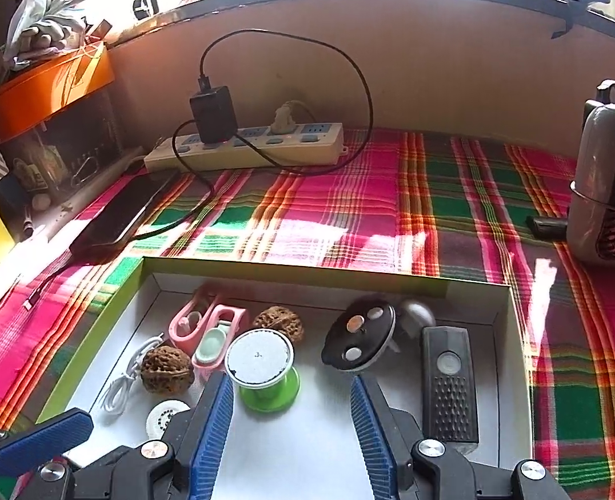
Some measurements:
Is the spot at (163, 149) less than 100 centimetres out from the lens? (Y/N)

Y

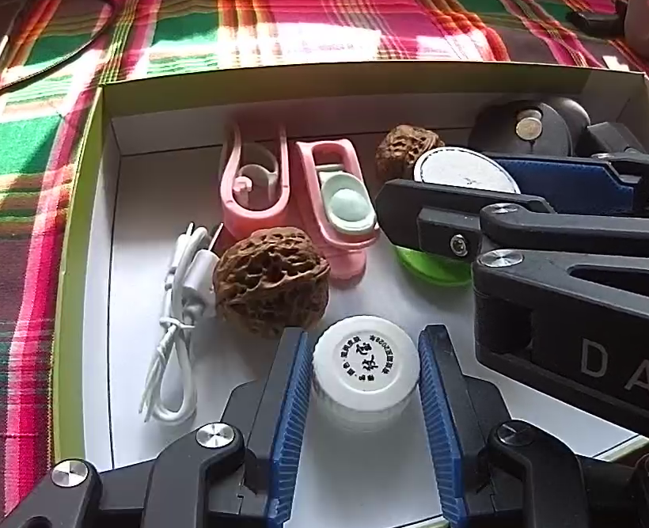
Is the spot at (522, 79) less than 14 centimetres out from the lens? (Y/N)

N

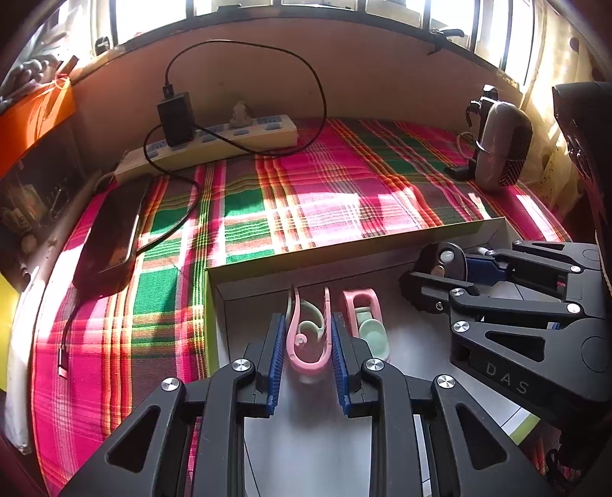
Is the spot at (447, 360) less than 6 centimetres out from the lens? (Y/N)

N

